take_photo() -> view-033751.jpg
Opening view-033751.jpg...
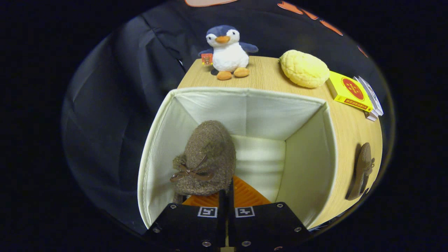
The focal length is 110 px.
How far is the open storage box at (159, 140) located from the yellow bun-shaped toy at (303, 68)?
around 0.375 m

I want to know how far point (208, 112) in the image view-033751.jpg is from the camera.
around 0.169 m

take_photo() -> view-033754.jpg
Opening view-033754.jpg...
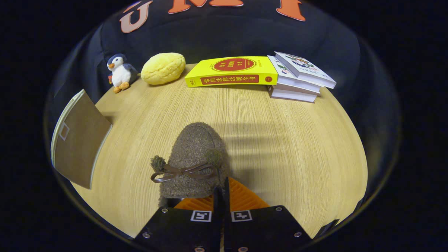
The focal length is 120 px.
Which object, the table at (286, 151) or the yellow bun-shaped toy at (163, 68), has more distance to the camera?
the yellow bun-shaped toy

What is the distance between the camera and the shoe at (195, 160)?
around 0.134 m

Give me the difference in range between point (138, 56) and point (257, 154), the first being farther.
around 0.283 m

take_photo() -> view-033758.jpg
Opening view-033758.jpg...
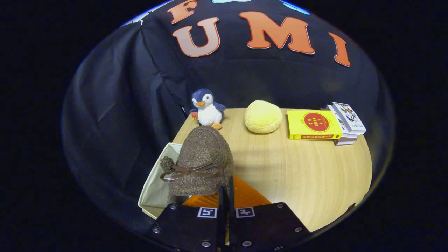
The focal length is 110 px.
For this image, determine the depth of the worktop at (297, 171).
around 0.331 m

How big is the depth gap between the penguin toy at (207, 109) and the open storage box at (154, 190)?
around 0.266 m

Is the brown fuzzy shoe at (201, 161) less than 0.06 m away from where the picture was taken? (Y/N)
N

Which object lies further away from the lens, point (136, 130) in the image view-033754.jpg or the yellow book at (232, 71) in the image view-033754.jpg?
the yellow book at (232, 71) in the image view-033754.jpg

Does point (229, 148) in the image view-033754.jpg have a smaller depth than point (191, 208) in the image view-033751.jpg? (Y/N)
N

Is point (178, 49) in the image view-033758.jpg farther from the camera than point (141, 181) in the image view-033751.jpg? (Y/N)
Y

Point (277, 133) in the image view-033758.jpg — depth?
around 0.470 m

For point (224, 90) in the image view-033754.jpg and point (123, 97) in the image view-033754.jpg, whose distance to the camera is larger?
point (123, 97) in the image view-033754.jpg

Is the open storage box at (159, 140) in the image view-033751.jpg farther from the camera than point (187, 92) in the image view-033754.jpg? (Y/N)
N

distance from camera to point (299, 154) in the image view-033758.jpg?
around 0.376 m

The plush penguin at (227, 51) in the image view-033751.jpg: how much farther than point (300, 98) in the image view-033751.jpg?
around 0.157 m

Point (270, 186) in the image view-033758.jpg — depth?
around 0.329 m

